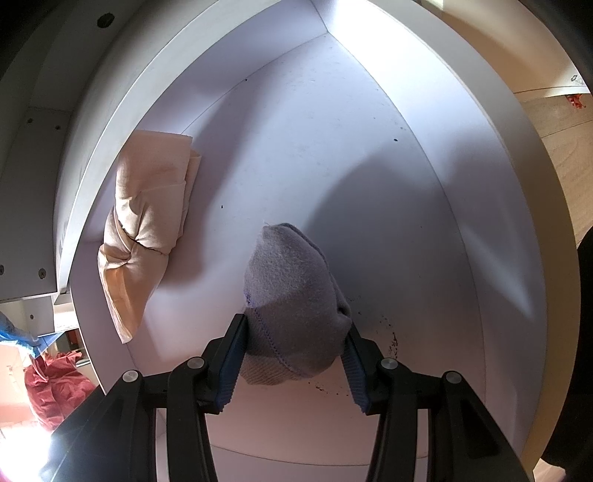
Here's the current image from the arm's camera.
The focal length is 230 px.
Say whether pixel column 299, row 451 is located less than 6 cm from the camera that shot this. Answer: No
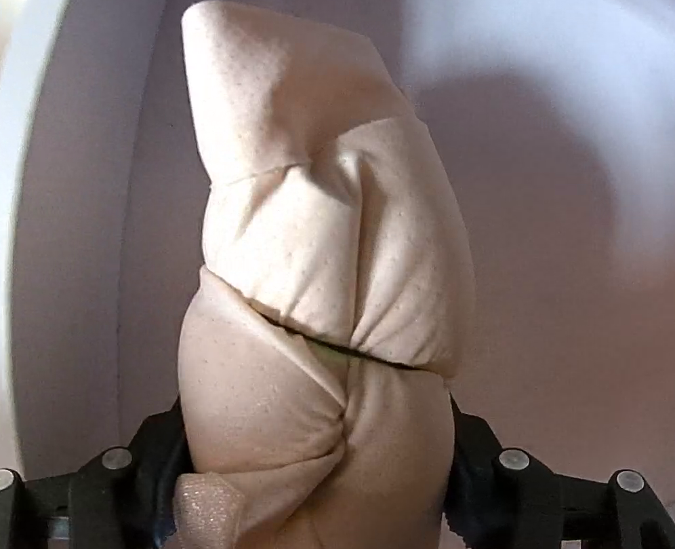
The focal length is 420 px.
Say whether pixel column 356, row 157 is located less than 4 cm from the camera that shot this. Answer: No
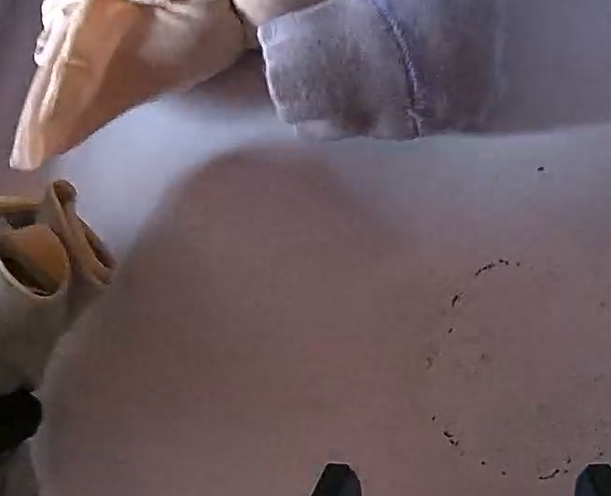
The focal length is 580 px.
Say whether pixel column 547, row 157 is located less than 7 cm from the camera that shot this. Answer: No
